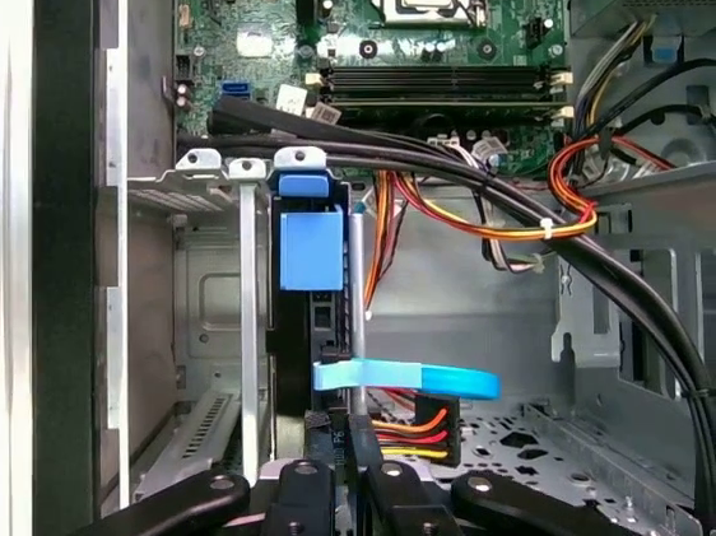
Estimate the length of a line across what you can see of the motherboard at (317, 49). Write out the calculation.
Real size: about 24.2 cm
Edges: (176, 49), (565, 49)
Size in the image = 565 - 176 = 389 px
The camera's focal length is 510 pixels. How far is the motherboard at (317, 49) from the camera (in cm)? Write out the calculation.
Depth = focal length * real size / size in the image = 510 * 24.2 / 389 = 31.7 cm
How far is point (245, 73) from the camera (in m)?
0.31
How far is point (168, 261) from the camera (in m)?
0.31
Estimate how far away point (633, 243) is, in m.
0.25
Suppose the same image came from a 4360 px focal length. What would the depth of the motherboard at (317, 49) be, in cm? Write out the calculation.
Depth = focal length * real size / size in the image = 4360 * 24.2 / 389 = 271.2 cm
